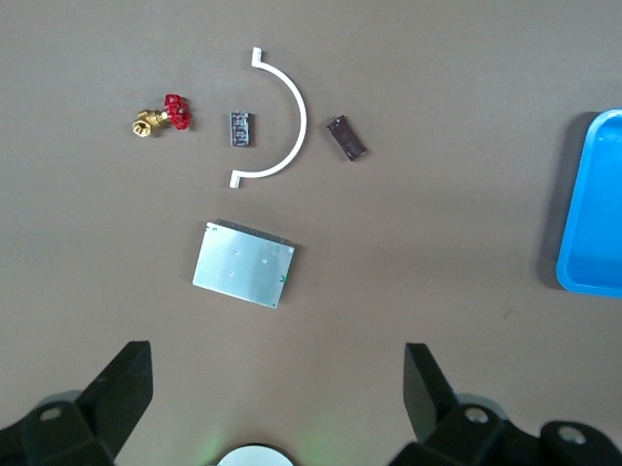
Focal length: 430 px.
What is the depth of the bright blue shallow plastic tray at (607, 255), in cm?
61.2
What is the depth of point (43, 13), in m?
0.604
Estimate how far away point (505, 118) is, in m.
0.609
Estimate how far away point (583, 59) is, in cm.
59.1
